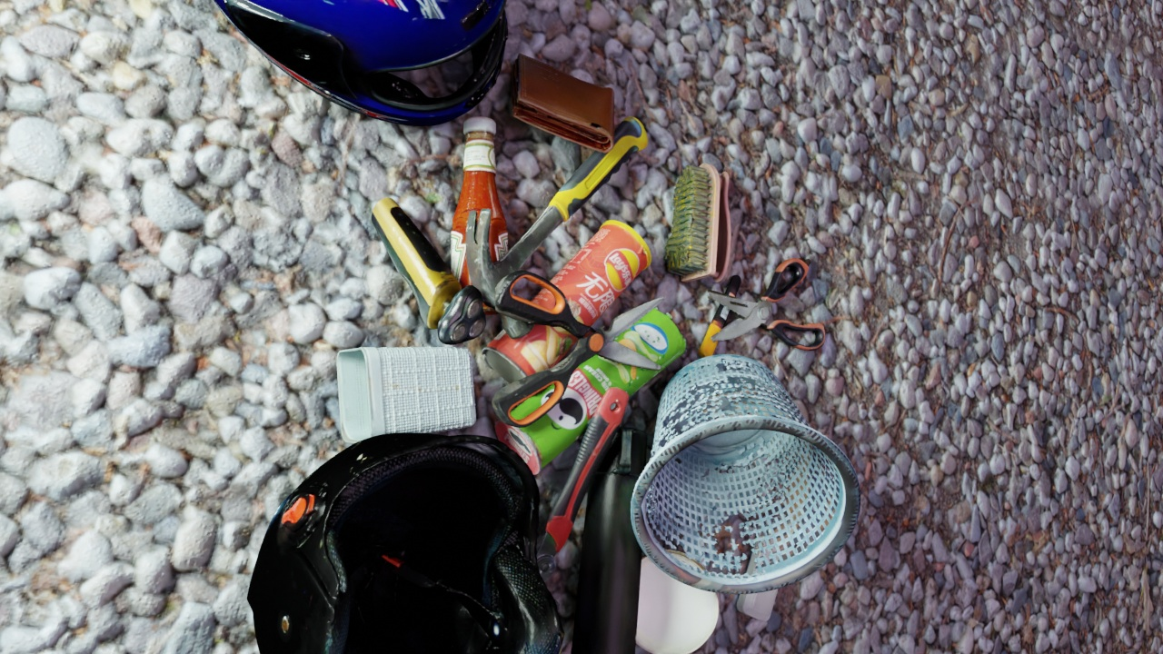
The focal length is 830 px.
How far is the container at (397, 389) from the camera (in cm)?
80.9
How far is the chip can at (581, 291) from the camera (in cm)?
91.2
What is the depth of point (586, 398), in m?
0.886
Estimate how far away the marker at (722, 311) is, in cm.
105.4
